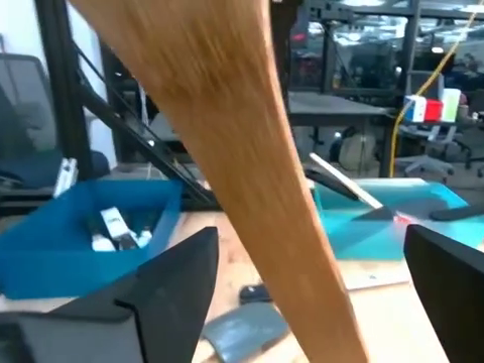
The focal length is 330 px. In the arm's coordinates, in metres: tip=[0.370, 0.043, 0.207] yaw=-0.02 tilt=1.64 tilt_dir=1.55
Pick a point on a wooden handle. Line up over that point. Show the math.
Wooden handle: at (236, 126)
Spot straight below the gripper: (316, 326)
Gap right in the picture ~ -0.022 m
Gap up in the picture ~ -0.027 m (as if seen from straight overhead; perspective puts the point's pixel above the landing spot)
Picture right, in the arm's axes = (cos(yaw), sin(yaw)) = (cos(-0.02), sin(-0.02)) = (1.000, -0.020)
Picture up, in the arm's axes = (-sin(yaw), cos(yaw)) = (0.020, 1.000)
Move = gap right * picture right + gap up * picture up = -0.022 * (1.000, -0.020) + (-0.027) * (0.020, 1.000) = (-0.023, -0.027) m
New position = tip + move = (0.370, 0.043) + (-0.023, -0.027) = (0.347, 0.016) m
Length of the move = sqrt((-0.023)**2 + (-0.027)**2) = 0.035 m
Lined up to begin with (within 0.02 m)? 0.035 >= 0.02, so no
